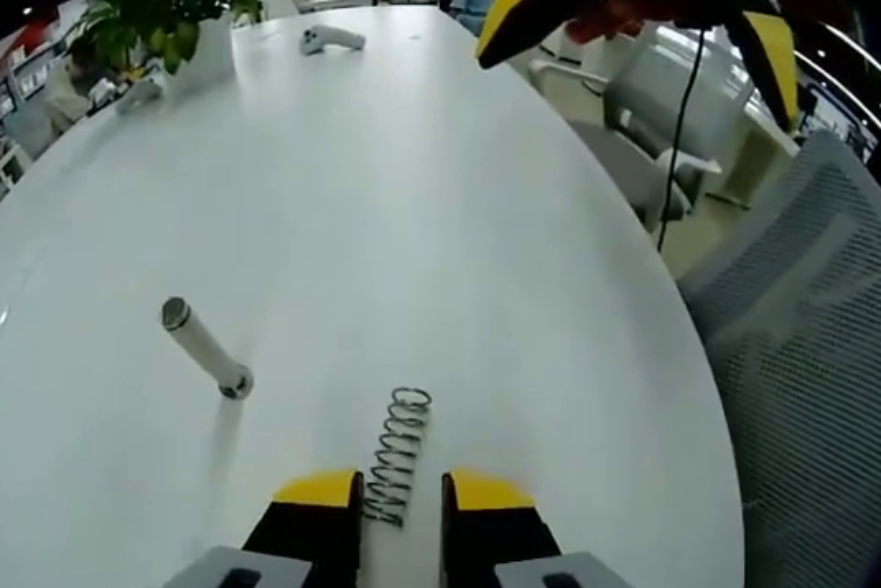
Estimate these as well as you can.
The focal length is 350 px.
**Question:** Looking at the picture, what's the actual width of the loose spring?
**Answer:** My estimate is 1.7 cm.

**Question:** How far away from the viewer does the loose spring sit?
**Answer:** It's about 12.8 cm away.

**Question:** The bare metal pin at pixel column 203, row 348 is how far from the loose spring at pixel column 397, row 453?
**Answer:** Close to 8.4 cm.

